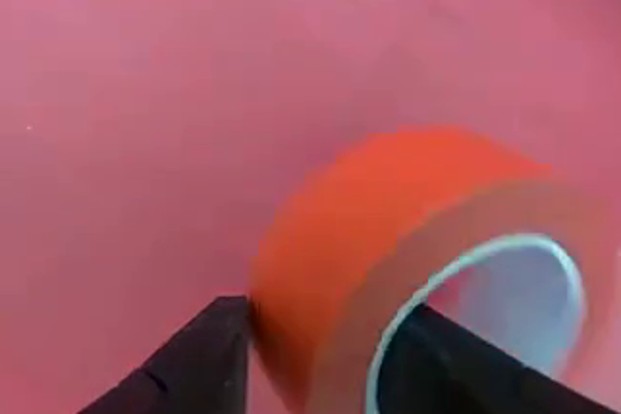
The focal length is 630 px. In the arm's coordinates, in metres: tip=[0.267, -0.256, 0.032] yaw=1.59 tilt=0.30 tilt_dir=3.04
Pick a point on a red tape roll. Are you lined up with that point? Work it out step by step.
Red tape roll: pixel (400, 272)
Where the gripper would land: (304, 313)
Error right in the image ≈ 0.011 m
Error up in the image ≈ 0.010 m
Image right, in the arm's axes = (cos(yaw), sin(yaw)) = (cos(1.59), sin(1.59)) = (-0.019, 1.000)
Image up, in the arm's axes = (-sin(yaw), cos(yaw)) = (-1.000, -0.019)
Move = error right × image right + error up × image up = 0.011 × (-0.019, 1.000) + 0.010 × (-1.000, -0.019) = (-0.010, 0.011) m
Goal = tip + move = (0.267, -0.256) + (-0.010, 0.011) = (0.257, -0.245) m
Distance to move = √((-0.010)² + 0.011²) = 0.015 m
Lined up (within 0.02 m)? 0.015 < 0.02, so yes
